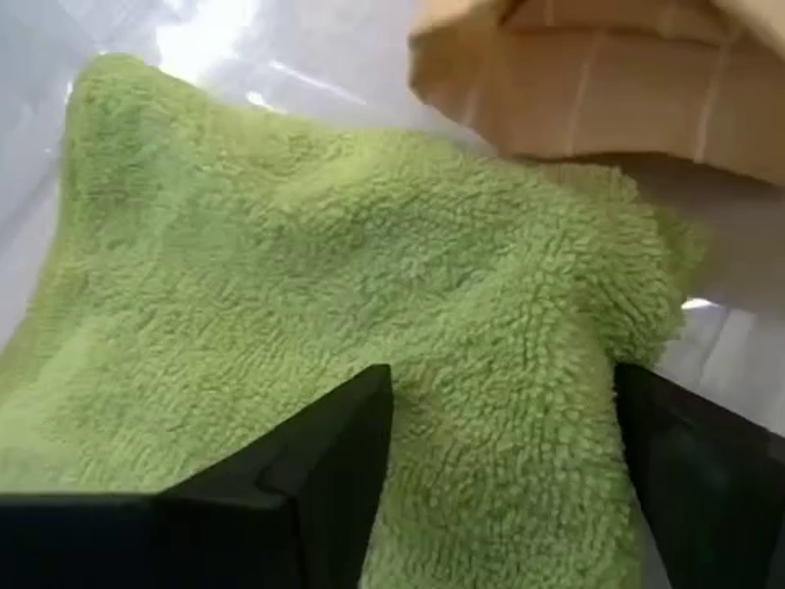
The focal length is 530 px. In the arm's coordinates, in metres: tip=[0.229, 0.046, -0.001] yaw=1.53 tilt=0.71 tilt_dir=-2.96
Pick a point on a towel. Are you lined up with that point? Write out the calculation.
Towel: pixel (288, 251)
Where the gripper would land if it went straight down: (510, 392)
Gap right in the image ≈ -0.048 m
Gap up in the image ≈ 0.032 m
Image right, in the arm's axes = (cos(yaw), sin(yaw)) = (cos(1.53), sin(1.53)) = (0.041, 0.999)
Image up, in the arm's axes = (-sin(yaw), cos(yaw)) = (-0.999, 0.041)
Move = gap right × image right + gap up × image up = -0.048 × (0.041, 0.999) + 0.032 × (-0.999, 0.041) = (-0.034, -0.047) m
Goal = tip + move = (0.229, 0.046) + (-0.034, -0.047) = (0.195, -0.001) m
Distance to move = √((-0.034)² + (-0.047)²) = 0.058 m
Lined up (within 0.02 m)? 0.058 ≥ 0.02, so no
